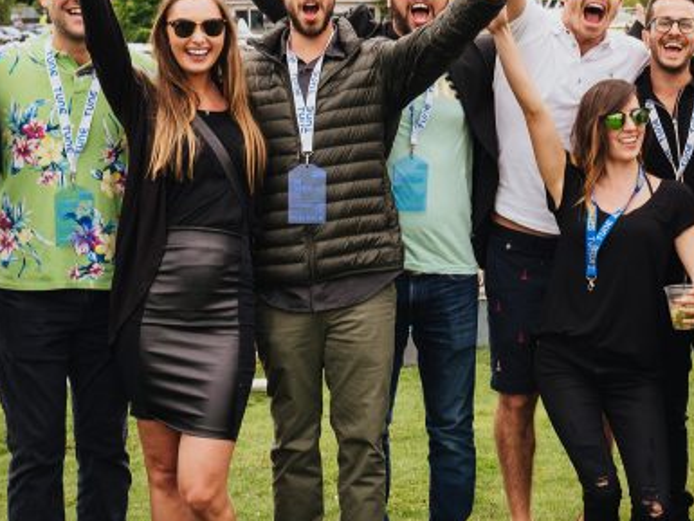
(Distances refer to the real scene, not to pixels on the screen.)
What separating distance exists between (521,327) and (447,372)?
33cm

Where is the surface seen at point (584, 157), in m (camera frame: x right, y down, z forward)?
(0.84, -0.36, 4.89)

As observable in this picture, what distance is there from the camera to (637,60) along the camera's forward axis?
544 centimetres

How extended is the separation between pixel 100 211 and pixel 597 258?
5.59ft

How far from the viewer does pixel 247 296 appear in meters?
4.69

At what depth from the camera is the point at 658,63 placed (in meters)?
5.28

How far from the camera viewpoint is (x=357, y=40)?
16.2 feet

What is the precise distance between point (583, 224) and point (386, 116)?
2.63 feet

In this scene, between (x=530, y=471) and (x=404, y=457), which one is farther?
(x=404, y=457)

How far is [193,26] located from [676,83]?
74.7 inches

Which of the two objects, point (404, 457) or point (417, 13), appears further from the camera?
point (404, 457)

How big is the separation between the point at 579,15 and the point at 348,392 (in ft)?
5.61

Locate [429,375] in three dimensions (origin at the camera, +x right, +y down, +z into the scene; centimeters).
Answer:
(32, 44, 534)

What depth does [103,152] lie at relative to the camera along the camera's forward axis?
15.8 feet

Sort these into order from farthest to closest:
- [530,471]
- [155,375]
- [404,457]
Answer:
[404,457], [530,471], [155,375]

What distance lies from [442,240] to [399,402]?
393cm

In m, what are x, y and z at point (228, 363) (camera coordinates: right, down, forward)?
(-0.37, 0.33, 4.64)

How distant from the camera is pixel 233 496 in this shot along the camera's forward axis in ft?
23.5

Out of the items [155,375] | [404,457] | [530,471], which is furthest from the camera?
[404,457]

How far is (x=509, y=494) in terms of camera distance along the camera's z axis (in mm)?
5576

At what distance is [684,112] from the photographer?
5232 mm

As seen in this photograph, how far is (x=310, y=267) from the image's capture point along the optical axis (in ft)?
15.8
